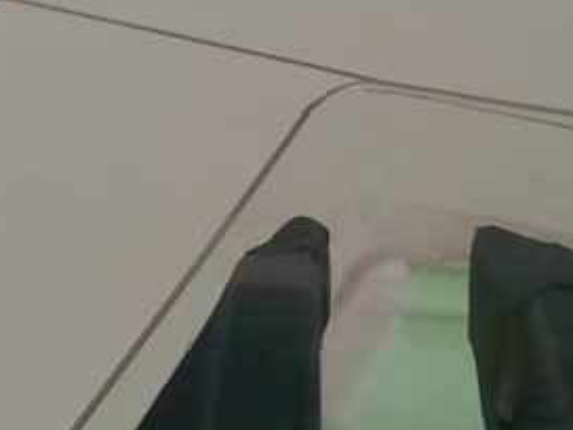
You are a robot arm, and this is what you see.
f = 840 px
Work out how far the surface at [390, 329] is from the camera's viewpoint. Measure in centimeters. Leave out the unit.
22.1
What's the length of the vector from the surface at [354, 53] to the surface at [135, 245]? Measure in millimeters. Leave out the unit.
117
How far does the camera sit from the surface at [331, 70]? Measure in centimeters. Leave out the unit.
31.6
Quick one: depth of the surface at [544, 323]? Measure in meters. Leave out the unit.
0.071
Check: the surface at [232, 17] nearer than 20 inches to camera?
Yes
